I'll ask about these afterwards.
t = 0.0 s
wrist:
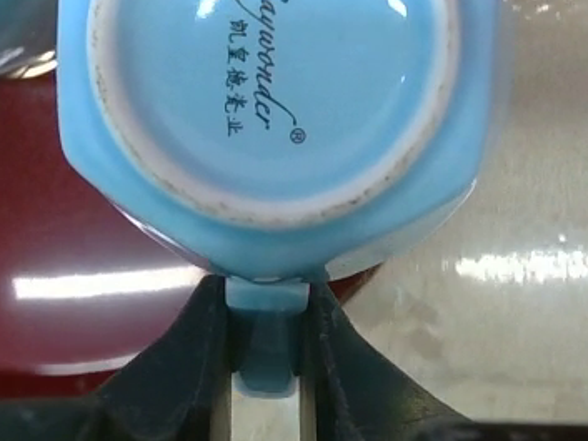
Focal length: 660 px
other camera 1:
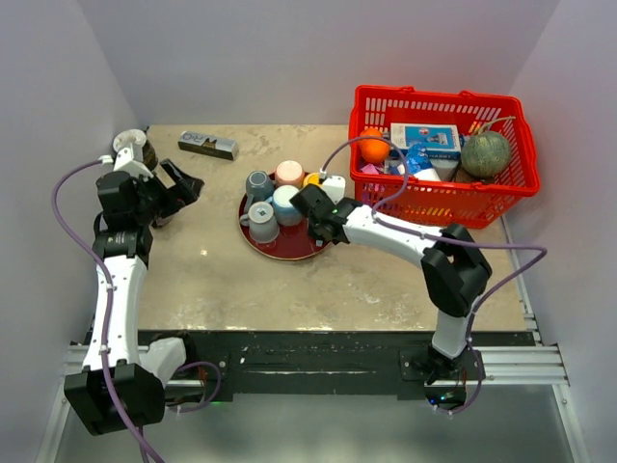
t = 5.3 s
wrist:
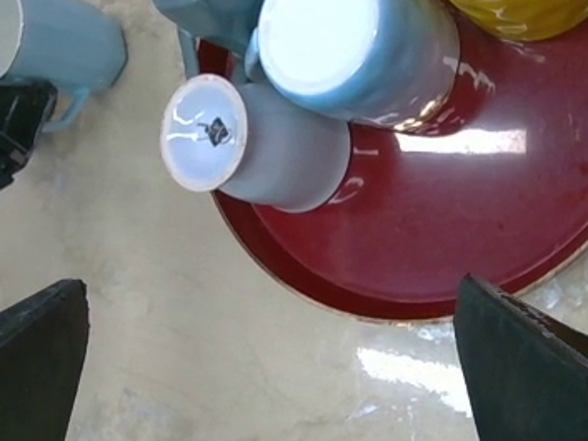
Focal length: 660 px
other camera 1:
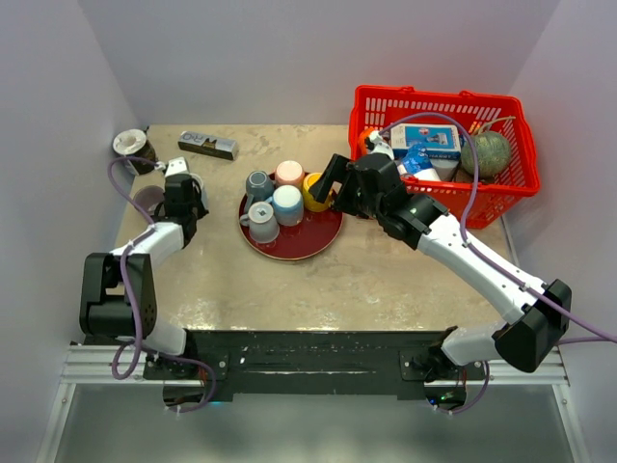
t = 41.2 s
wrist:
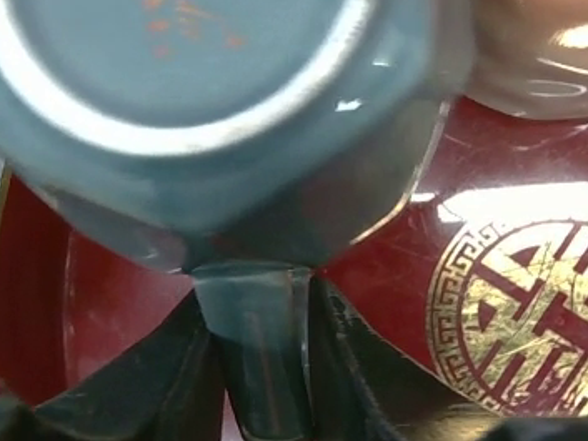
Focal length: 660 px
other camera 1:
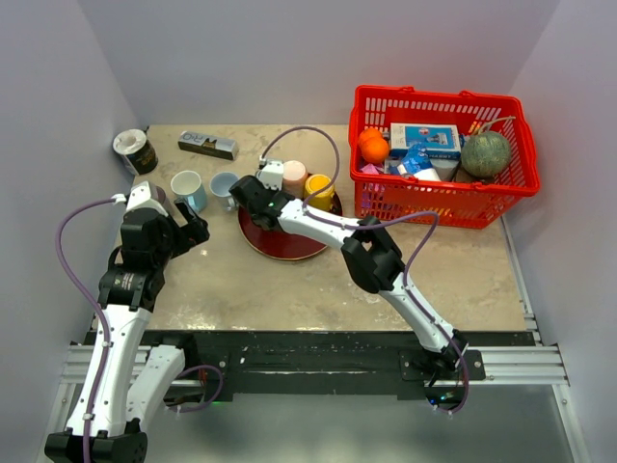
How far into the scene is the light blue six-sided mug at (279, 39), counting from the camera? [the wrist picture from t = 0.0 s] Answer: I'd say 8.3 centimetres.
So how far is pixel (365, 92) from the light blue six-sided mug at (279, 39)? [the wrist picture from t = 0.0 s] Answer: 1.3 centimetres or so.
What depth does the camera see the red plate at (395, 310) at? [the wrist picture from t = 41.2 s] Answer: Roughly 18.0 centimetres.
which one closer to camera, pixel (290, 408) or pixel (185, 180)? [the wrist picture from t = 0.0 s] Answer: Going with pixel (185, 180).
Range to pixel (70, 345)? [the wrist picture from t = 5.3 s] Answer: Pixel (70, 345) sits about 13.6 centimetres away.
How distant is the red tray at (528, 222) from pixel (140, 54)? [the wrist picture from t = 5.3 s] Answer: I'd say 33.9 centimetres.
